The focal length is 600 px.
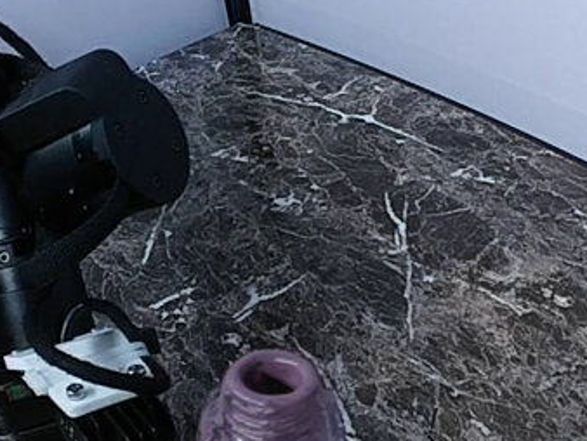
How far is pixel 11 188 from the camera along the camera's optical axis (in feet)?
0.82

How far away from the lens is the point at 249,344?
439 mm

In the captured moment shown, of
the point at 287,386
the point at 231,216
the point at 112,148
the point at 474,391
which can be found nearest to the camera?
the point at 287,386

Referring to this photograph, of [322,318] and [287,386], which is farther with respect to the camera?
[322,318]

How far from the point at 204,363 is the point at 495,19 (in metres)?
0.46

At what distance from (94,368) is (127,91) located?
112 millimetres

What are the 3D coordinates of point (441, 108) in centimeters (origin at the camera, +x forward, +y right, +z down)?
(65.6, 17.0, -12.6)

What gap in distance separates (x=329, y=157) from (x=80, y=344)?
0.40 meters

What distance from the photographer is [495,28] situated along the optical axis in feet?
1.95

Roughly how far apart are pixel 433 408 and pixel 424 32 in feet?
1.52

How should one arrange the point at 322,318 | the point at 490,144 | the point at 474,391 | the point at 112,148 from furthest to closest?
the point at 490,144 > the point at 322,318 > the point at 474,391 > the point at 112,148

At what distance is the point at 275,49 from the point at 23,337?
647 mm

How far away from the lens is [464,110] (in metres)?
0.65

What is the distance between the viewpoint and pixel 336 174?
0.58 m

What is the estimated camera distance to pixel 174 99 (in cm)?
74.0

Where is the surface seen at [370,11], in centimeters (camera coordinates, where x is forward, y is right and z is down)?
(73.2, 10.1, -26.9)

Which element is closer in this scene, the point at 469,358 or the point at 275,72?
the point at 469,358

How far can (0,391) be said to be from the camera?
236 mm

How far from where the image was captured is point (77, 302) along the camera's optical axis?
0.27 metres

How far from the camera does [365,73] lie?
73.7 cm

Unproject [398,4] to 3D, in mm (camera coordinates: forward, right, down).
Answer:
(689, 130, -264)

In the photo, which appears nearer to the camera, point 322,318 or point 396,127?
point 322,318

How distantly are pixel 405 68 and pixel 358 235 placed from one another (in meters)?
0.31
